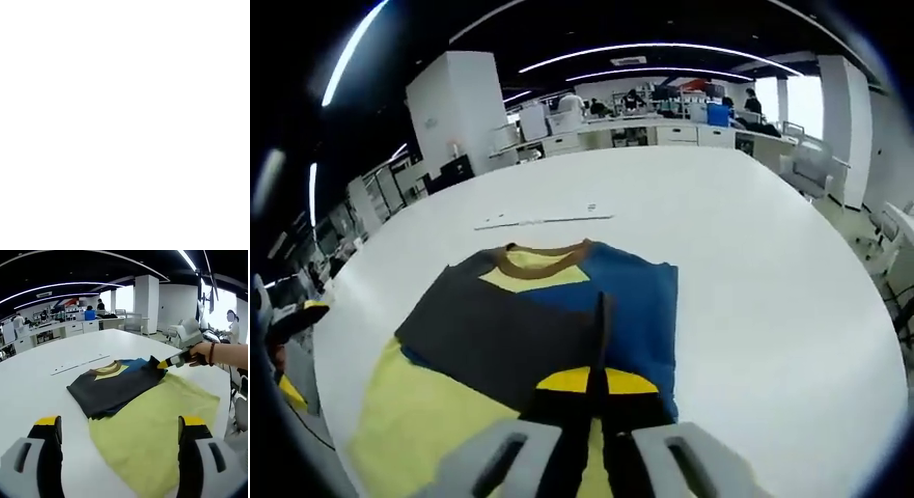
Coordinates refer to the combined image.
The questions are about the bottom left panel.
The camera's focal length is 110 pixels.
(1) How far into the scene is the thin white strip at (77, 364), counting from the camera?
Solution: 43.9 centimeters
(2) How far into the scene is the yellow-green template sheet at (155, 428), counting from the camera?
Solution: 21.2 centimeters
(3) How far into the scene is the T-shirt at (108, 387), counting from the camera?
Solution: 32.2 centimeters
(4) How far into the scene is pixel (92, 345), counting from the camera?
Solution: 64.4 centimeters
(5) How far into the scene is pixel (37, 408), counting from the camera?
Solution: 22.6 centimeters
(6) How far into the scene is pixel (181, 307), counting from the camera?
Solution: 363.0 centimeters
